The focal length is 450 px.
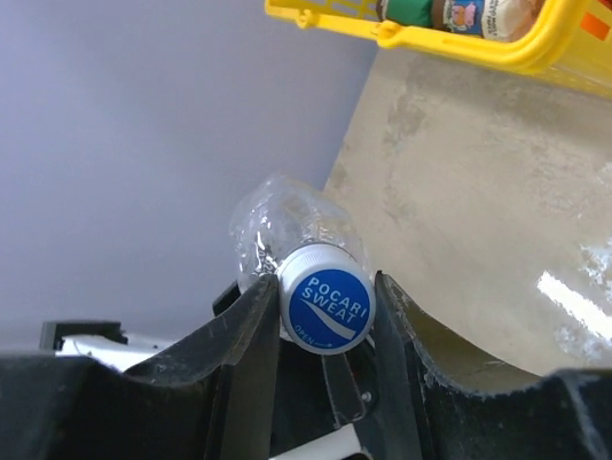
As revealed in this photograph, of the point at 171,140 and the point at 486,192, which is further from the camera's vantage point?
the point at 171,140

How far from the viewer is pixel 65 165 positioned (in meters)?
0.692

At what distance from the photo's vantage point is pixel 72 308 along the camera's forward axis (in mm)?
812

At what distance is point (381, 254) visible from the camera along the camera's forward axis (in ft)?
2.272

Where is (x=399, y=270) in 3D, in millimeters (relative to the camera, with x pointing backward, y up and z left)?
(-650, -58, -136)

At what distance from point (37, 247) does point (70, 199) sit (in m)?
0.098

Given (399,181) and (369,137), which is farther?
(369,137)

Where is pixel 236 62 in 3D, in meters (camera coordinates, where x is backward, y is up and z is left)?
(-0.714, 0.265, 0.109)

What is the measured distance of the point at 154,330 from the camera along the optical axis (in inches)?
35.48

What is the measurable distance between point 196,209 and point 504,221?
0.523m

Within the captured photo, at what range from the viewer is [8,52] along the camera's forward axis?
595mm

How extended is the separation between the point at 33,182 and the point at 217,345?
0.717 meters

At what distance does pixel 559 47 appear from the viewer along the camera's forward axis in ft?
0.759

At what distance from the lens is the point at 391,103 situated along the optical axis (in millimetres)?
713

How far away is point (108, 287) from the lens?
2.690 feet

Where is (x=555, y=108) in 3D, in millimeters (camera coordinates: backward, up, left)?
(-465, 131, -268)

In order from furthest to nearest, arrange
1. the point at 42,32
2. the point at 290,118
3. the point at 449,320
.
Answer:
1. the point at 290,118
2. the point at 42,32
3. the point at 449,320

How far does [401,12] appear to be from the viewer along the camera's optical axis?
1.779ft

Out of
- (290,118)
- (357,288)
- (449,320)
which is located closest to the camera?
(357,288)

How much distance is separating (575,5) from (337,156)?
0.657 metres

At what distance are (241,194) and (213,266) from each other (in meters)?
0.157

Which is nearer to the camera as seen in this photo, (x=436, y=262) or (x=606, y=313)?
(x=606, y=313)

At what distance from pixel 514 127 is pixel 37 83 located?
2.044 feet
